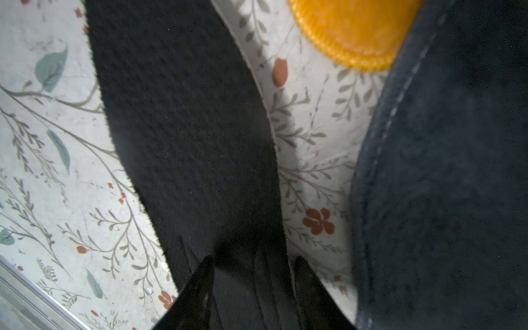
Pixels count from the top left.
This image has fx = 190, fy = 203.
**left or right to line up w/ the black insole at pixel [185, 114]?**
I'm going with left.

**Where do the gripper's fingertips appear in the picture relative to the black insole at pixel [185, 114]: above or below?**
In the picture, the gripper's fingertips are below the black insole at pixel [185, 114].

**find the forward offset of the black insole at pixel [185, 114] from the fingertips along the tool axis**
Estimated 1.6 centimetres.

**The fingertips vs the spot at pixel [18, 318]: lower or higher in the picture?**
In the picture, the fingertips appear higher than the spot at pixel [18, 318].

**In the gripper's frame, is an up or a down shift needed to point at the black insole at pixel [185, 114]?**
Move up.

